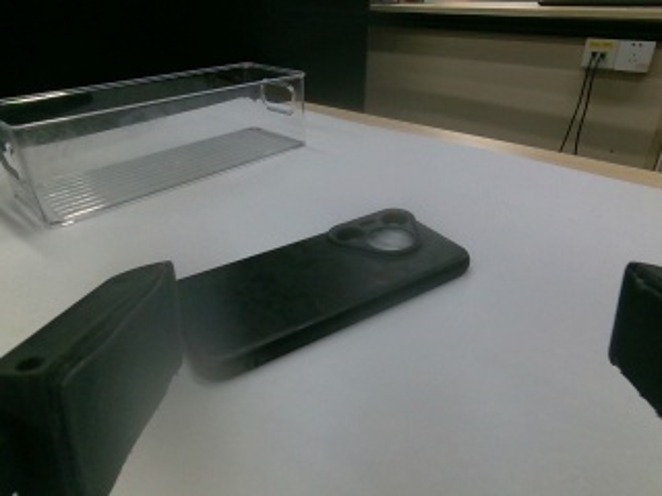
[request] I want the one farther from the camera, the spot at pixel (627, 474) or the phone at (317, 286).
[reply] The phone at (317, 286)
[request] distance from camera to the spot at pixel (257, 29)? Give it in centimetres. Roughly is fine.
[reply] 108 cm
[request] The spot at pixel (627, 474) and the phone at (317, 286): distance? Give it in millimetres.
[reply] 153 mm
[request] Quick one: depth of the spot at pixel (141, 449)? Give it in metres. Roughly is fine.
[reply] 0.17 m
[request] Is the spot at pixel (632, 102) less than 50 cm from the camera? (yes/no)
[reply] No
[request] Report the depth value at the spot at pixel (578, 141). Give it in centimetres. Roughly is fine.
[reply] 140 cm
